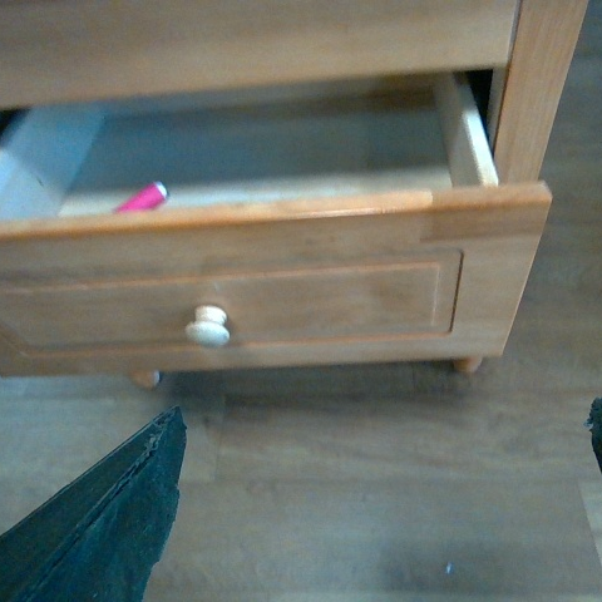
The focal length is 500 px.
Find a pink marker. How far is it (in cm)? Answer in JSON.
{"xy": [152, 195], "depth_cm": 41.8}
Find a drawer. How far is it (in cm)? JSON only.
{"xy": [335, 213], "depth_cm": 24.4}
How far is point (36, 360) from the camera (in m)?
0.359
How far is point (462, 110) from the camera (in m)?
0.349
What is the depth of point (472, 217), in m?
0.246
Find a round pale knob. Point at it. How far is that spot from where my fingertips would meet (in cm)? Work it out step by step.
Where the fingertips would meet: pixel (377, 419), depth ≈ 10.0 cm
Round pale knob: pixel (207, 331), depth ≈ 29.4 cm
Forward = object depth - fingertip depth = 29.4 - 10.0 = 19.4 cm
Right of the fingertips ≈ -8.5 cm
Down from the fingertips ≈ -0.8 cm
Total distance = √(forward² + right² + down²) = √(19.4² + (-8.5)² + (-0.8)²) = 21.2 cm
